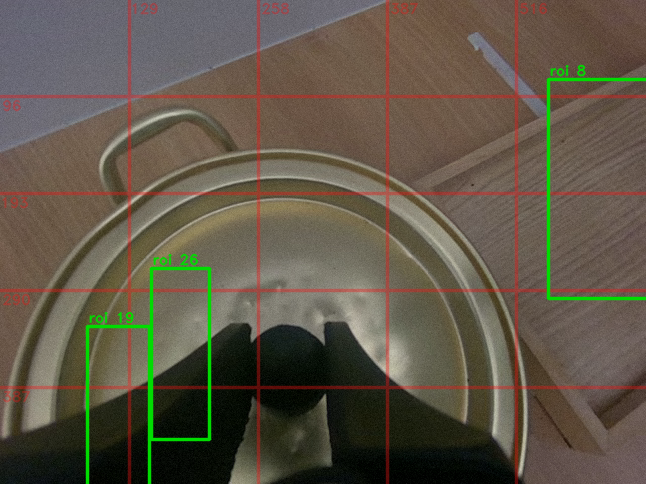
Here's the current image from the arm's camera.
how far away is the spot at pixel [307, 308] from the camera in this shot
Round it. ~0.14 m
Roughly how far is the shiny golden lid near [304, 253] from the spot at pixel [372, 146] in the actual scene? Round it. ~0.13 m
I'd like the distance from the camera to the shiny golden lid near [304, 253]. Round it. ~0.15 m
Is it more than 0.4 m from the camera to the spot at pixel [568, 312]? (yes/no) no
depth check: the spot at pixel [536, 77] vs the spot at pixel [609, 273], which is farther the spot at pixel [536, 77]
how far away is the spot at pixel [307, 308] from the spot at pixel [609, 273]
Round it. ~0.19 m
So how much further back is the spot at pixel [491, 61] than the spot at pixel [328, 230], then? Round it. ~0.13 m
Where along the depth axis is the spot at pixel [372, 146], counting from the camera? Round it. ~0.26 m
